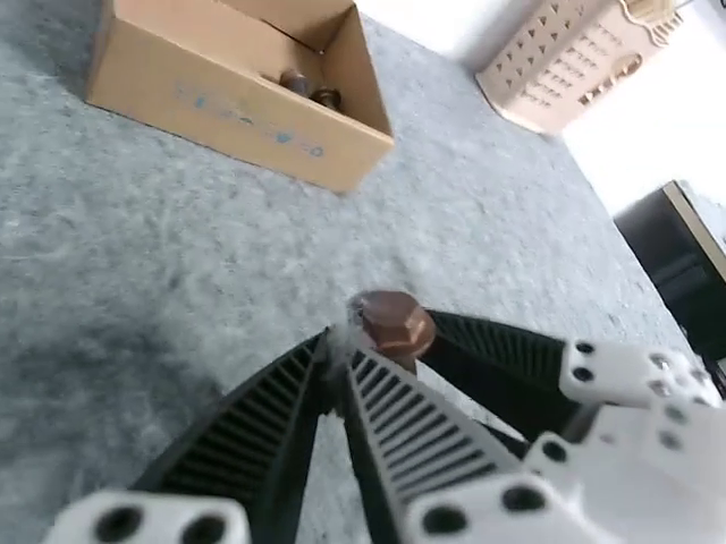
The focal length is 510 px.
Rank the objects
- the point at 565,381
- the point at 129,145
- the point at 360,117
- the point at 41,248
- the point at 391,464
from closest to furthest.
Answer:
the point at 391,464 < the point at 565,381 < the point at 41,248 < the point at 129,145 < the point at 360,117

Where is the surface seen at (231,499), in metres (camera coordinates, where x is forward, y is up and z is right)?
(0.082, -0.037, -0.021)

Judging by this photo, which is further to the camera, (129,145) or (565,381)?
(129,145)

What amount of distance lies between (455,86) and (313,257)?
368 millimetres

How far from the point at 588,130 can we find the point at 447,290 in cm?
59.9

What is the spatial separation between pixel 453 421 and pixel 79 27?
0.281m

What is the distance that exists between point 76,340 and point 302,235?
5.08 inches

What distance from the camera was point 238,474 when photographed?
88mm

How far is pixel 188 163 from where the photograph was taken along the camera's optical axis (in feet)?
0.849

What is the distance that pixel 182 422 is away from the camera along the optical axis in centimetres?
18.8

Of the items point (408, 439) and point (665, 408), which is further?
point (665, 408)

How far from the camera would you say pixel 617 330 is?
46.8 cm

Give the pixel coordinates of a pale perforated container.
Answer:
[566, 51]

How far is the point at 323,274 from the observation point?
27.5 centimetres

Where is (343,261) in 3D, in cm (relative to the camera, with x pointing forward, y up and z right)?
(29.1, 0.5, -1.2)

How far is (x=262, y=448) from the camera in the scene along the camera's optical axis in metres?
0.094

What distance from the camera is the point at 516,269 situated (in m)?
0.415

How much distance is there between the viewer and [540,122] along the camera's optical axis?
641mm

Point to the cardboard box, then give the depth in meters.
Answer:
[217, 100], 0.249 meters
